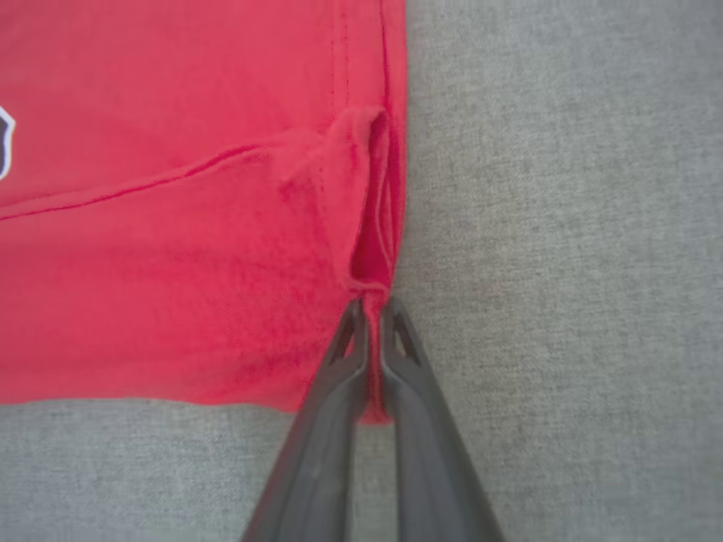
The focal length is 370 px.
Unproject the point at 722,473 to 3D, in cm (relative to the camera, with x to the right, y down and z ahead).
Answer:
(9.6, 5.3, 8.4)

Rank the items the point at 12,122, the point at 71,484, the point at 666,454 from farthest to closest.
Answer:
the point at 12,122 > the point at 71,484 > the point at 666,454

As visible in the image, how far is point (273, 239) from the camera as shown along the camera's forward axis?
0.118 meters

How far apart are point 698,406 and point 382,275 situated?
9.3 centimetres

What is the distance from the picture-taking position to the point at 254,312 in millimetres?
117

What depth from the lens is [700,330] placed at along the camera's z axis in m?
0.091

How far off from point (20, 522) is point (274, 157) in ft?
0.506

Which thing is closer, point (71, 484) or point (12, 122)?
point (71, 484)

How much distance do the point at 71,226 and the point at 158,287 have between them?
0.125ft

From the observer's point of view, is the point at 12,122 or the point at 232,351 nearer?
the point at 232,351

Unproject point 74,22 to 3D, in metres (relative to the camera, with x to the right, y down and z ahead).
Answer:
(-0.109, -0.094, 0.149)

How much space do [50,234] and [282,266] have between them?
83 mm

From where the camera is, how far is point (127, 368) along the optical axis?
12.4cm

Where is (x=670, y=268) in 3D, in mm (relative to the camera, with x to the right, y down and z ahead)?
(85, -1, 95)

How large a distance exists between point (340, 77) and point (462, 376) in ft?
0.329

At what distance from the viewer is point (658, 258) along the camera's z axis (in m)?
0.096

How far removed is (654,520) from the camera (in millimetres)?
86

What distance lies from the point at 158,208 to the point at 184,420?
0.224ft

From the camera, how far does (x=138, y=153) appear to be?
0.133 metres

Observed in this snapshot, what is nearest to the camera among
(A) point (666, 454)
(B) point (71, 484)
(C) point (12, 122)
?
(A) point (666, 454)

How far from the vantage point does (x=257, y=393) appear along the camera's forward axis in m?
0.113

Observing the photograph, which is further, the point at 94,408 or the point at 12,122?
the point at 12,122

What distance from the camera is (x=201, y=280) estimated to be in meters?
0.121
